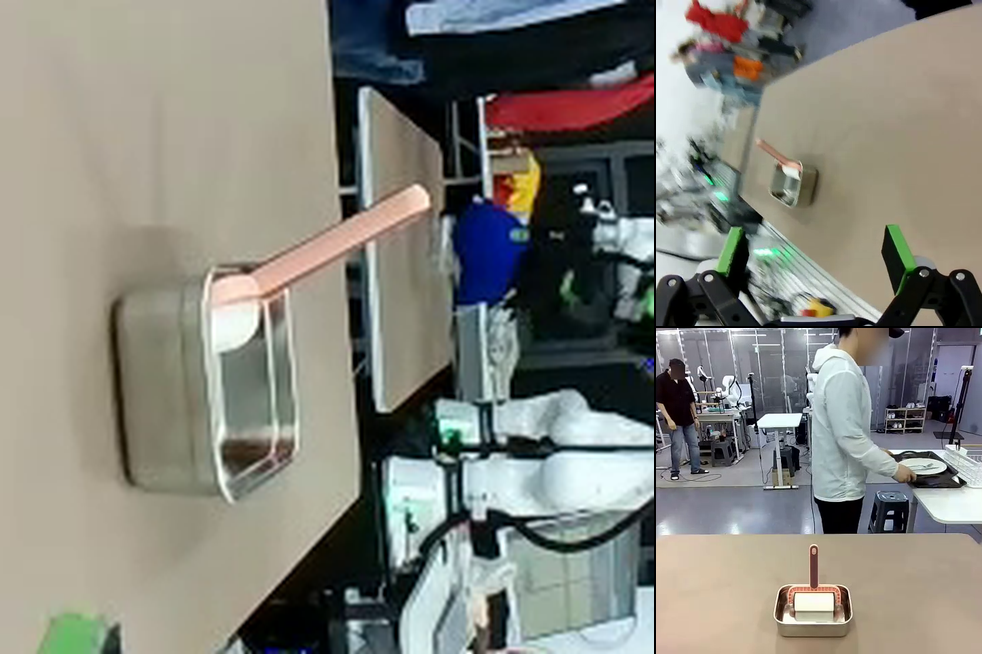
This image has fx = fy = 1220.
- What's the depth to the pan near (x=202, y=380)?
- 0.611 m
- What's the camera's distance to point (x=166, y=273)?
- 0.725 m
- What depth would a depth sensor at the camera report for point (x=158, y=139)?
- 0.723 m
